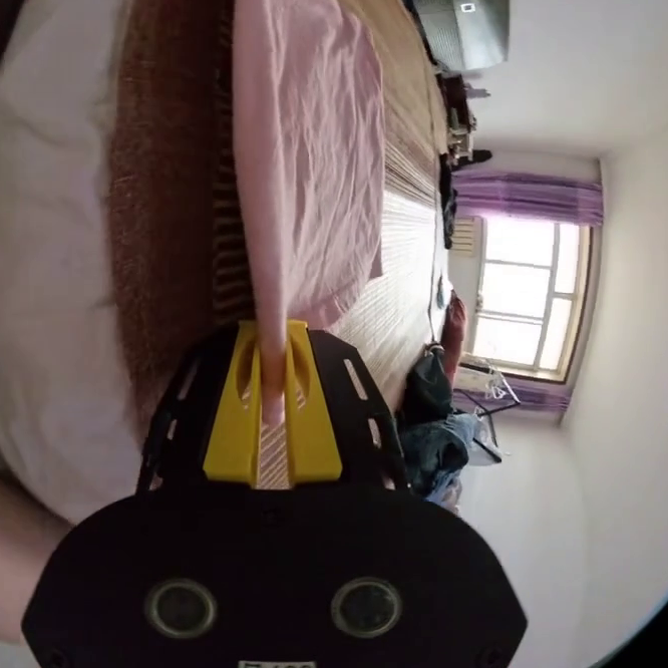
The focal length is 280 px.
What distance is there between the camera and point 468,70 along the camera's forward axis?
176.1 centimetres

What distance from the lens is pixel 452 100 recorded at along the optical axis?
215.8cm

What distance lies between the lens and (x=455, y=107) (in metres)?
2.20

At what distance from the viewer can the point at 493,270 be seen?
458.6cm
